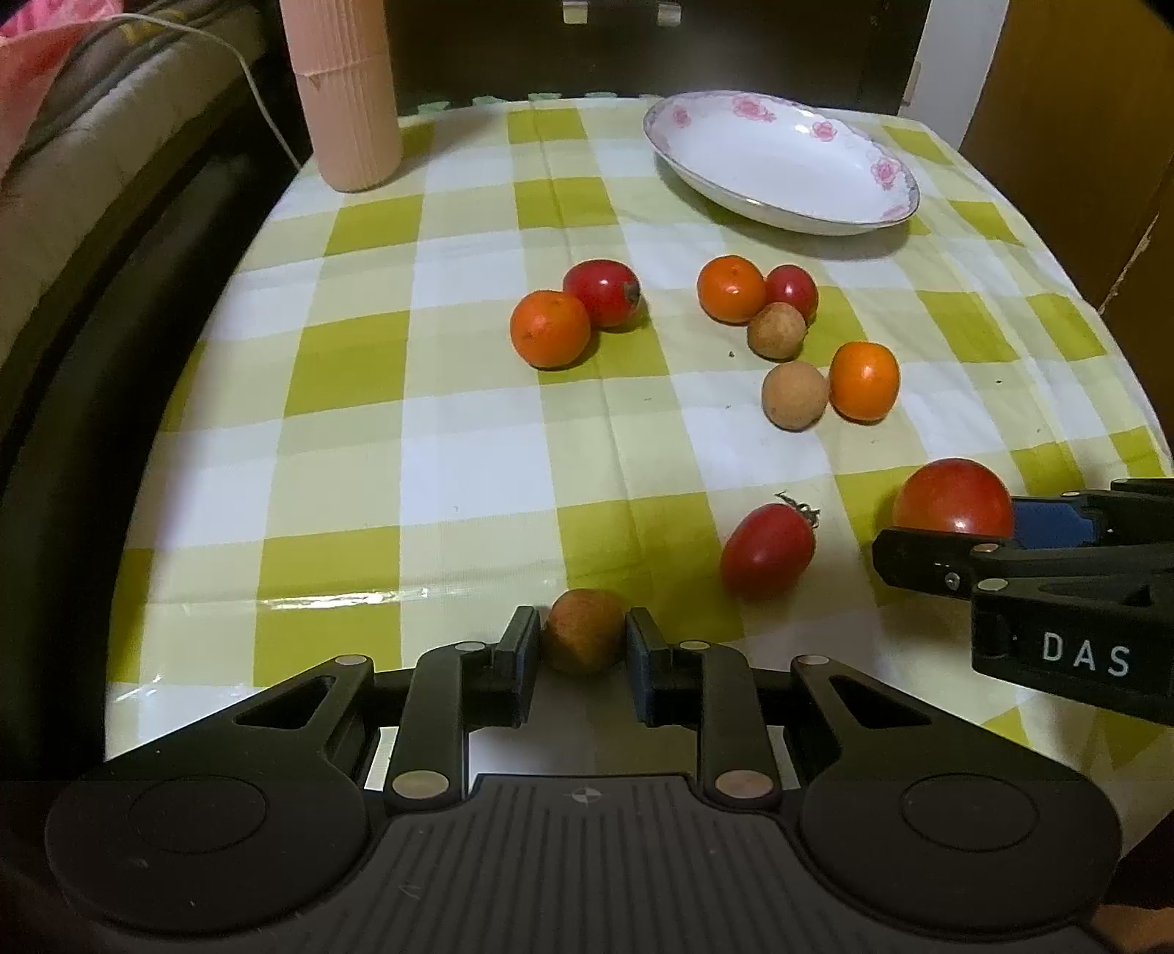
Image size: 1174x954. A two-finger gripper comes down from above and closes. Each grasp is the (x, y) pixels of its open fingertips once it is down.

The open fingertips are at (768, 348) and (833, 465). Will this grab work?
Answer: No

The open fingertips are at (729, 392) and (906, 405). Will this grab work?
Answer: Yes

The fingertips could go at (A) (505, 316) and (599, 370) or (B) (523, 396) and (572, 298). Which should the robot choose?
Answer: A

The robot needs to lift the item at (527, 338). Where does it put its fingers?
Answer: [[467, 321], [641, 365]]

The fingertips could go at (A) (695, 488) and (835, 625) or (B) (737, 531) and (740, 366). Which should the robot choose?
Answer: A

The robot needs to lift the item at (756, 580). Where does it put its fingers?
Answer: [[703, 517], [824, 591]]

